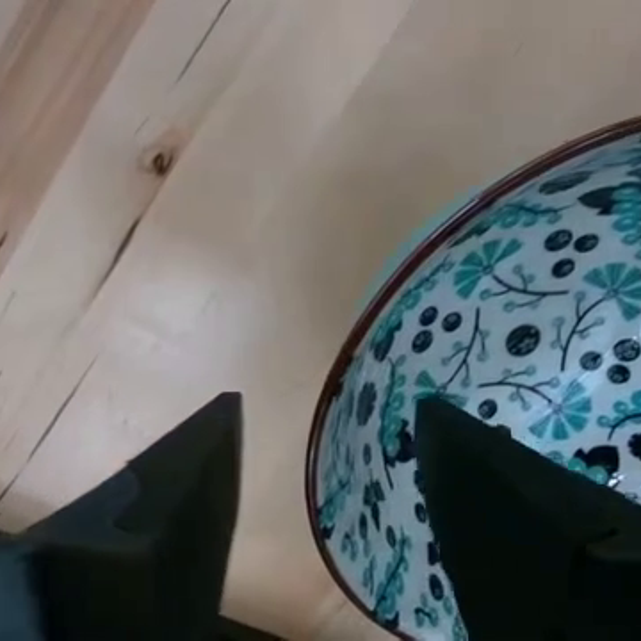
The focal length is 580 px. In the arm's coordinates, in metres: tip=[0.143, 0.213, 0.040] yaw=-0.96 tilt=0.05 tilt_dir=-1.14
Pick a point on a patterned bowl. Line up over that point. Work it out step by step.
Patterned bowl: pixel (616, 308)
Going straight down, the gripper lands at: (315, 329)
Offset right in the picture ≈ 0.074 m
Offset up in the picture ≈ 0.009 m
Picture right, in the arm's axes = (cos(yaw), sin(yaw)) = (cos(-0.96), sin(-0.96)) = (0.574, -0.819)
Picture up, in the arm's axes = (-sin(yaw), cos(yaw)) = (0.819, 0.574)
Move = offset right * picture right + offset up * picture up = 0.074 * (0.574, -0.819) + 0.009 * (0.819, 0.574) = (0.050, -0.055) m
Target = tip + move = (0.143, 0.213) + (0.050, -0.055) = (0.193, 0.158) m
Length of the move = sqrt(0.050^2 + (-0.055)^2) = 0.074 m
Lined up before the move (within 0.02 m)? 0.074 >= 0.02, so no
